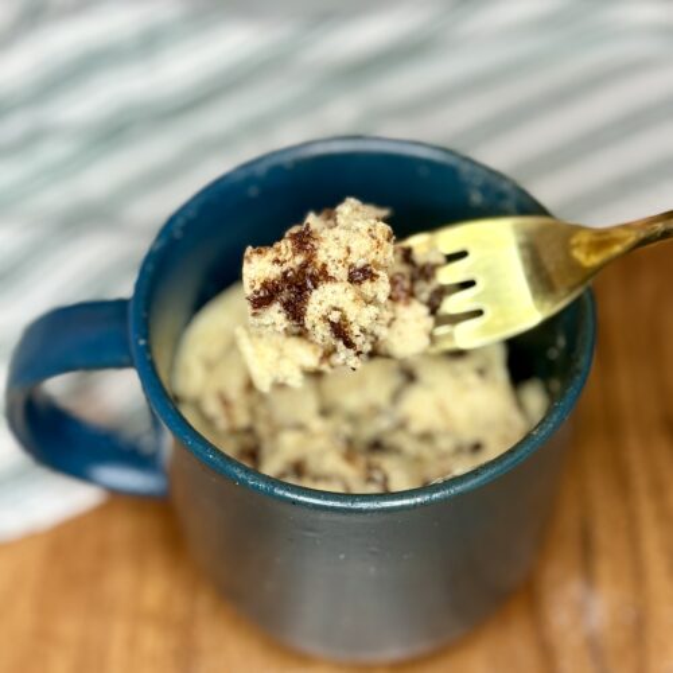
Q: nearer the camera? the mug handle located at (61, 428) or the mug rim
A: The mug rim.
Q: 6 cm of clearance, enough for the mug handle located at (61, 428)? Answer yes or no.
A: Yes.
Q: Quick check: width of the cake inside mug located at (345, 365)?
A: ~6.9 cm.
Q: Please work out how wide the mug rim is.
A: ~8.0 cm.
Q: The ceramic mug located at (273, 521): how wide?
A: ~9.2 cm.
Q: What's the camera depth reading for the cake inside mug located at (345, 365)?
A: ~32.7 cm.
